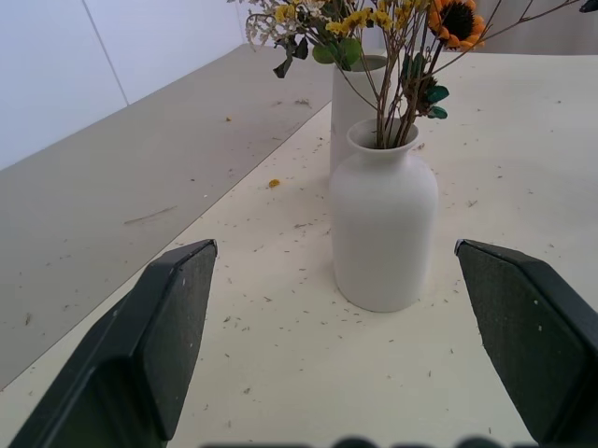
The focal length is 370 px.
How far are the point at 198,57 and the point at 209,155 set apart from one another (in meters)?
0.449

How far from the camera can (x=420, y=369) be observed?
0.836 ft

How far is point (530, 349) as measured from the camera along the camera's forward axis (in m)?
0.072

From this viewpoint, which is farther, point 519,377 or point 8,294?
point 8,294

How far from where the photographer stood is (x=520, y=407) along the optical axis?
75 mm

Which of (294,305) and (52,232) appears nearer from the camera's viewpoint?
(294,305)

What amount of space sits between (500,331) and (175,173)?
18.52 inches

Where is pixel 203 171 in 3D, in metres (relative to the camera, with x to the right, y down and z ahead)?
(-0.127, -0.077, 0.487)

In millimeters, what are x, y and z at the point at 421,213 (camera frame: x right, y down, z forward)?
(80, -10, 239)

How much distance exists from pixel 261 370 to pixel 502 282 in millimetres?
220

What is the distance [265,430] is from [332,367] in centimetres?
6.1

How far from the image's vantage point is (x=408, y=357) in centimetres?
26.2

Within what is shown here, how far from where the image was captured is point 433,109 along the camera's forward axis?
9.14 inches

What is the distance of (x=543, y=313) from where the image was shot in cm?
6.8

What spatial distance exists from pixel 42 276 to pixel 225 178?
22.4 centimetres

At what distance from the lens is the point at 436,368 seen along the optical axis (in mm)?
253

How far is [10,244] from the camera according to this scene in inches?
16.35

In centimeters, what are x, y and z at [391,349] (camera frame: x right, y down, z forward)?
(6.8, 8.8, 26.8)

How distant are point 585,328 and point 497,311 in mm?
23

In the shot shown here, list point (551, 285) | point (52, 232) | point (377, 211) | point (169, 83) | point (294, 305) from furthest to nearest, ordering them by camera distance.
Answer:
point (169, 83) → point (52, 232) → point (294, 305) → point (377, 211) → point (551, 285)

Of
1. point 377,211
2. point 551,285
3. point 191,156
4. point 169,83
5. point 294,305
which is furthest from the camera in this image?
point 169,83

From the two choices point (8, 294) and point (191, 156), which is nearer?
point (8, 294)

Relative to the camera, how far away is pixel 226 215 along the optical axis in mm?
411
